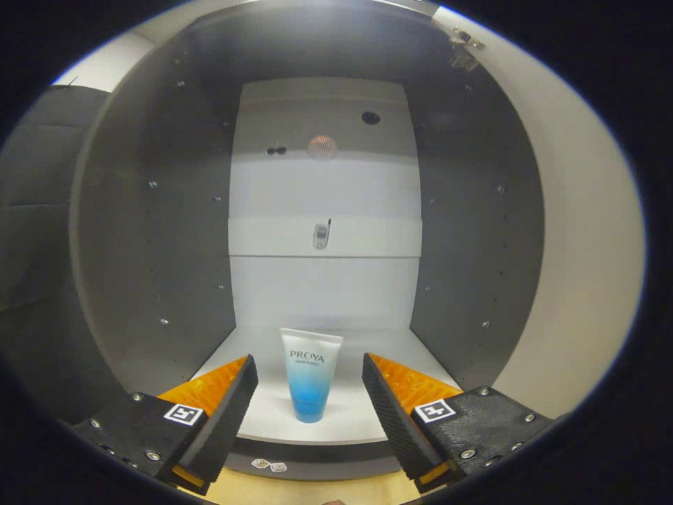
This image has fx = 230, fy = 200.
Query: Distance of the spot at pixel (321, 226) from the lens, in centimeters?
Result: 37 centimeters
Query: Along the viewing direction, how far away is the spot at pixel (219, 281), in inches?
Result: 13 inches
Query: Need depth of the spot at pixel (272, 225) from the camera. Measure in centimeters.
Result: 37 centimeters
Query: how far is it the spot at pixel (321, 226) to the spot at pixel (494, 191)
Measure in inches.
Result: 10 inches
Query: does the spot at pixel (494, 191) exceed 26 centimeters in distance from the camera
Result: No
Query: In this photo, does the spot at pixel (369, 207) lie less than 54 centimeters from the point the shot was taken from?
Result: Yes
